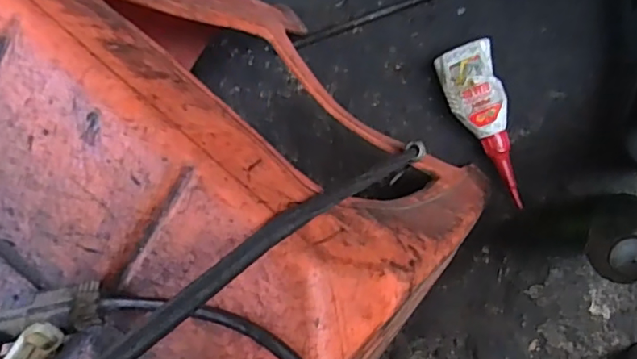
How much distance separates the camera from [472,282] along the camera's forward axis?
2.042 feet

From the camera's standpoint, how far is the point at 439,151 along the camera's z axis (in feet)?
2.02

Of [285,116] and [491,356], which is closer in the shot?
[491,356]

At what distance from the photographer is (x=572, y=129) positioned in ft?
1.88

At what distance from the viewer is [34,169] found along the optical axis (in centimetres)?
24.1

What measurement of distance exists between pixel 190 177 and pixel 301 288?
0.194 ft

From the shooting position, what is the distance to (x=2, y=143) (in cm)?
24.4

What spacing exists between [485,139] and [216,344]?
0.43 metres

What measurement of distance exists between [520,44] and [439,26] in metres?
0.09

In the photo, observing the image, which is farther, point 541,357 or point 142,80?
point 541,357

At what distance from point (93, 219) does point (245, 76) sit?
19.03 inches

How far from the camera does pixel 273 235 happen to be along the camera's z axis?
0.20m

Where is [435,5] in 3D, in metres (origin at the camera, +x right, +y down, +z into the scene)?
(0.135, -0.198, 0.618)

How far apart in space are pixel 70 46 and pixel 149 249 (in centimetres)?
8.4

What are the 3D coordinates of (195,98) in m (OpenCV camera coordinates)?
(-0.052, -0.035, 0.255)

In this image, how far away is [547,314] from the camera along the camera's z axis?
0.58m

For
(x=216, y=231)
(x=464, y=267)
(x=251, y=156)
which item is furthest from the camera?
(x=464, y=267)

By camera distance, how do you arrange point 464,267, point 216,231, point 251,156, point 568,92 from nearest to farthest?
1. point 216,231
2. point 251,156
3. point 568,92
4. point 464,267

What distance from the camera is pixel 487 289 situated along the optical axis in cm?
61.5

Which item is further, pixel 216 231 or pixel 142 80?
pixel 142 80

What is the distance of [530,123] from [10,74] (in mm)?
497

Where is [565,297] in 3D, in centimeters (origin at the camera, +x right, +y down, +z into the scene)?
(27.9, 13.3, 57.9)

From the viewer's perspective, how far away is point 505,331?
60.5 centimetres
